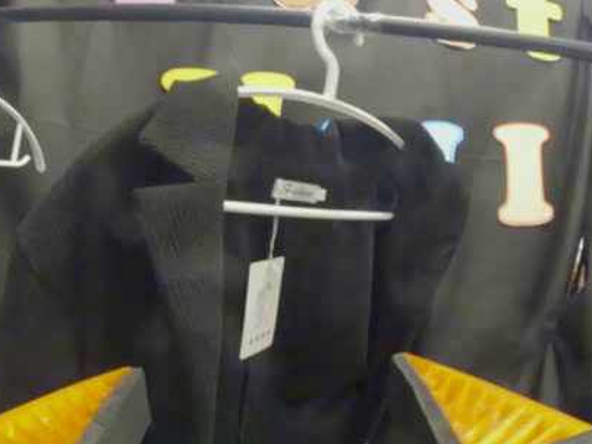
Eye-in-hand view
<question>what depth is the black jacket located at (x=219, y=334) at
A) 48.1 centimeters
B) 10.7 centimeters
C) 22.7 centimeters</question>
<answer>C</answer>
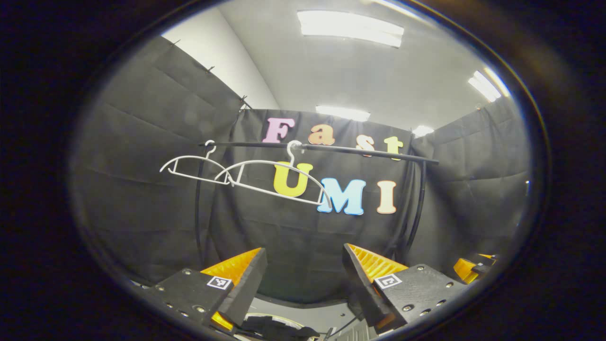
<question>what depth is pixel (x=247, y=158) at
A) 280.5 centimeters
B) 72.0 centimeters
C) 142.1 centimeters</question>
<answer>C</answer>
